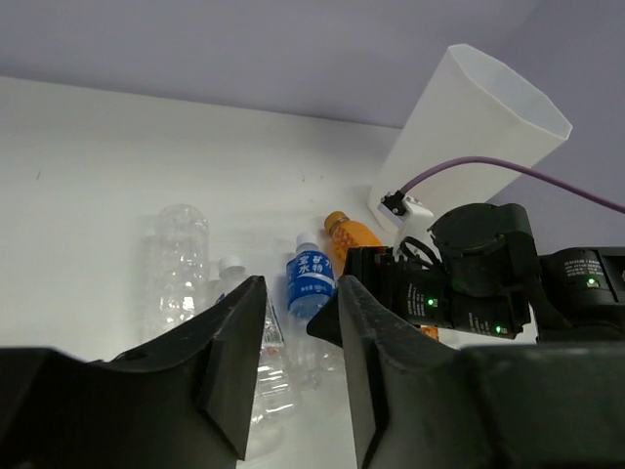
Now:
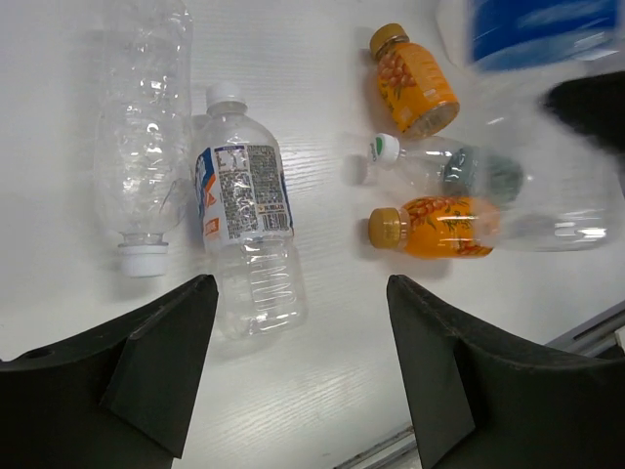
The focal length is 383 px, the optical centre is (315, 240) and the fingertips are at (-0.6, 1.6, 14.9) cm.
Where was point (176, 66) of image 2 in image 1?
[199, 249]
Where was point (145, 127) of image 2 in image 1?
[181, 285]
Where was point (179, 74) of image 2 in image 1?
[201, 254]
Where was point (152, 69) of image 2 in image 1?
[185, 252]
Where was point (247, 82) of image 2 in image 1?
[244, 257]
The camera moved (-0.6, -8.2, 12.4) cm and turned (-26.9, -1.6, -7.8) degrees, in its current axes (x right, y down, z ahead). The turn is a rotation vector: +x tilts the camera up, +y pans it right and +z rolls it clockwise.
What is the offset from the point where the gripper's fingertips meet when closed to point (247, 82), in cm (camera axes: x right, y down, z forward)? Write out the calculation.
In image 1: (244, 257)
Lens distortion: small
Without the rotation = (244, 257) rotated by (26.9, 1.6, 7.8) degrees = (260, 57)
Shift in y = 57 − 82 = -25 px
Pixels from centre = 57 − 240 = -183 px
Depth = (focal length × move down − pixels from centre × move ahead) ÷ shift = (383 × (-8.2) − (-183) × 12.4) ÷ (-25) = (-3140.6 − (-2269.2)) ÷ (-25) = -871.4 ÷ (-25) = 34.9 cm
Right of the camera = (x − centre x) × depth ÷ focal length = (247 − 315) × 34.9 ÷ 383 = -6.2 cm
Down from the camera = (y − centre y) × depth ÷ focal length = (82 − 240) × 34.9 ÷ 383 = -14.4 cm
From the fingertips = (right, down, depth) − fingertips = (-6.2, -14.4, 34.9) − (-0.6, 1.6, 14.9) = (-5.6, -16.0, 20.0) cm
Would closing now pinch that exact spot? no
